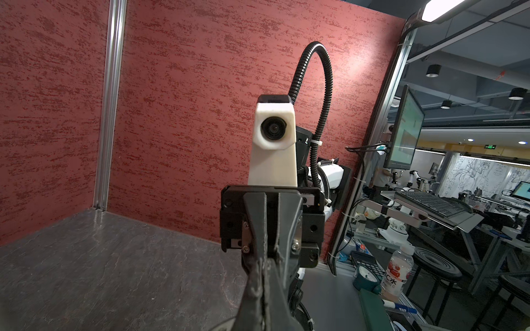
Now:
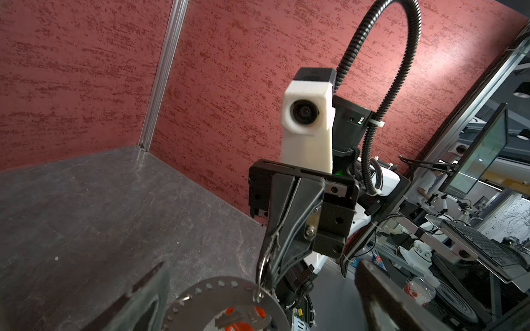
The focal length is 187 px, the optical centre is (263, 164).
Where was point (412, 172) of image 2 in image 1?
[362, 157]
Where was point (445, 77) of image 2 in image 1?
[362, 74]
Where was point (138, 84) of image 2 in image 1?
[80, 143]
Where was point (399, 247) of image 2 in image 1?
[378, 229]
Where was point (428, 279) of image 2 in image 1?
[404, 250]
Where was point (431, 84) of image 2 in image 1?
[354, 82]
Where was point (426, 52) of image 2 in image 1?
[342, 58]
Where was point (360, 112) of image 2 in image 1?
moved
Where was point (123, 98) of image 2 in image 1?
[65, 162]
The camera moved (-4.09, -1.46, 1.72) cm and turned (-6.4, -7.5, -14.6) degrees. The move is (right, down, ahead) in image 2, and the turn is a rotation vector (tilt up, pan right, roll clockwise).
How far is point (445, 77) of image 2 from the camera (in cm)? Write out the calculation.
Same point in image 1: (362, 74)
Lens distortion: small, but non-square pixels can throw off triangulation
Estimated depth: about 58.5 cm
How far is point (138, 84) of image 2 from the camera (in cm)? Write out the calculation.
Same point in image 1: (80, 143)
Lens distortion: small
Without the rotation = (80, 143) rotated by (6.4, 7.5, 14.6) degrees = (130, 86)
Disparity in x = 130 - 138 = -8 px, too small to triangulate
Estimated depth: about 70.9 cm
